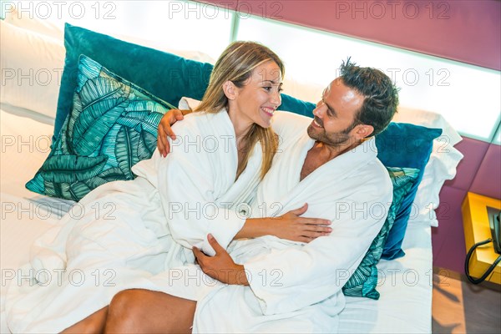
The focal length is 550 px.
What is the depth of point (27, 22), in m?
2.59
